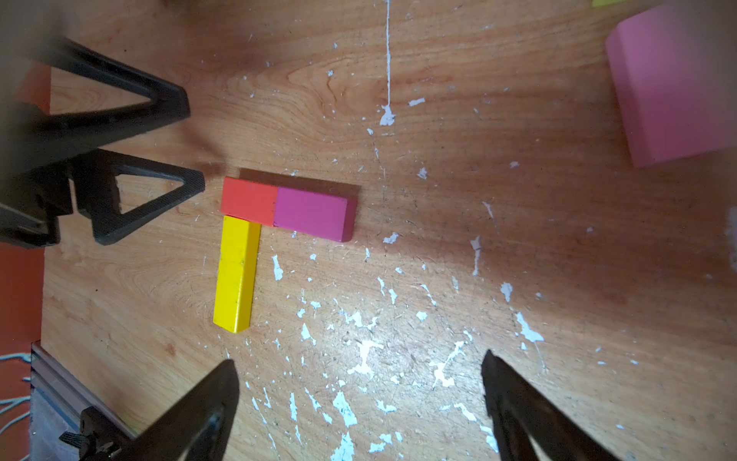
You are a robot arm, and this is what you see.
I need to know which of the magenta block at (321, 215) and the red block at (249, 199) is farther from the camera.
red block
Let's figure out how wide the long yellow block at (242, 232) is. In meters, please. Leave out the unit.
0.033
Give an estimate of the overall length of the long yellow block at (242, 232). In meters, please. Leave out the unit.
0.090
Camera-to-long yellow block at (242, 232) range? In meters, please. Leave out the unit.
0.217
